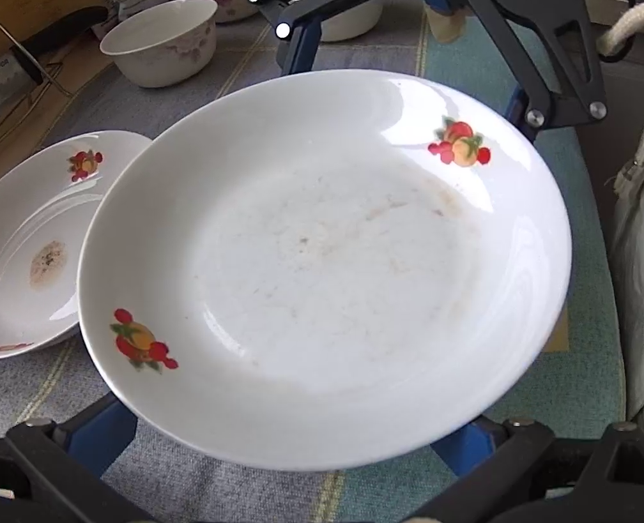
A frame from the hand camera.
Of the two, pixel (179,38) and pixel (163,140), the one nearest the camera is pixel (163,140).
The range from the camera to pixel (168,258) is 18.9cm.
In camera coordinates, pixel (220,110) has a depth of 21.1cm.
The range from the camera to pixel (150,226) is 19.0cm.
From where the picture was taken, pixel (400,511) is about 16.7cm away.
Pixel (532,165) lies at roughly 16.3cm from the camera.
